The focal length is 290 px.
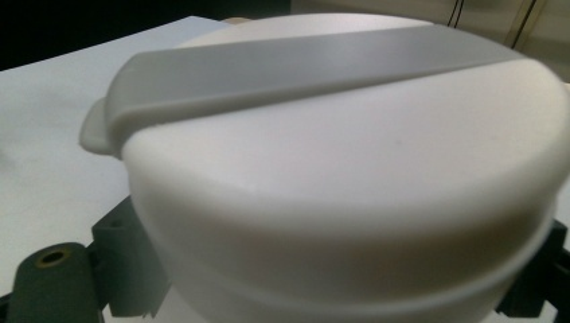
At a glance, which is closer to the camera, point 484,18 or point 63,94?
point 63,94

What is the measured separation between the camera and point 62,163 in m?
0.223

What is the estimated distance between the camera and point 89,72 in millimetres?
362

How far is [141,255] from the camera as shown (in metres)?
0.070

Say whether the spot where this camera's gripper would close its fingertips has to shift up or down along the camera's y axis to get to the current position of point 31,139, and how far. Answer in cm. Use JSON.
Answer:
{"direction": "up", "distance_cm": 2.5}

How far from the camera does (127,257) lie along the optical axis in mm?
68

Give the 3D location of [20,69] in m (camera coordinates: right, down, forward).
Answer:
(-0.342, -0.119, 0.376)

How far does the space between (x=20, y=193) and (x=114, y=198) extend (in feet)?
0.225

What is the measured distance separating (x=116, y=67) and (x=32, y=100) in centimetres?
9.9

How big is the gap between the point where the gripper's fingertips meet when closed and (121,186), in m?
0.152

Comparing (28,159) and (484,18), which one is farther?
(484,18)

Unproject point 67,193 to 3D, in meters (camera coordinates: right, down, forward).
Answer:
(-0.148, 0.022, 0.198)

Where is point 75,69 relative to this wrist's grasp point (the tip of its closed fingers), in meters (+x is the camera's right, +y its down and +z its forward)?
(-0.276, -0.124, 0.259)

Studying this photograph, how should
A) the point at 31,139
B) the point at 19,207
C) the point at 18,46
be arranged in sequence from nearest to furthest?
the point at 19,207
the point at 31,139
the point at 18,46

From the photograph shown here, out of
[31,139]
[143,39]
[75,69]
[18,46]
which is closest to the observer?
[31,139]

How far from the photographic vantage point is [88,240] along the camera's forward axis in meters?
0.168

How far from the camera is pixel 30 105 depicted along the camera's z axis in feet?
0.973

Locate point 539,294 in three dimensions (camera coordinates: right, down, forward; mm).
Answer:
(62, 32, 70)

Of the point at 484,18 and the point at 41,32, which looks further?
the point at 484,18

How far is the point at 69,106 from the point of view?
0.293m

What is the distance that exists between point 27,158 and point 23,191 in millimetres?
44

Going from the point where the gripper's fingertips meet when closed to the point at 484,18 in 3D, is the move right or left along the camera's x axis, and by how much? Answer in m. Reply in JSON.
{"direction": "right", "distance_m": 0.784}

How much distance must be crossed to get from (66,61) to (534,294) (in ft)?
1.682

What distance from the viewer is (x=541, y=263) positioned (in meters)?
0.068

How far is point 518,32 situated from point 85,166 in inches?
57.60

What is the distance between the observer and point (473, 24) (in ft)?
3.872
